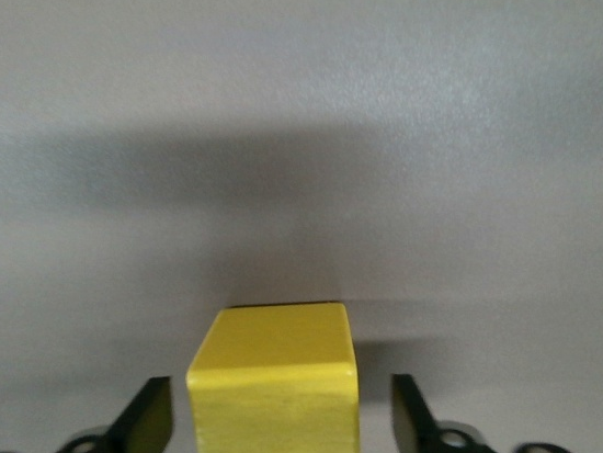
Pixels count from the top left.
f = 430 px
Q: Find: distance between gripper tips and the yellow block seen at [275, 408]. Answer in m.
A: 0.042 m
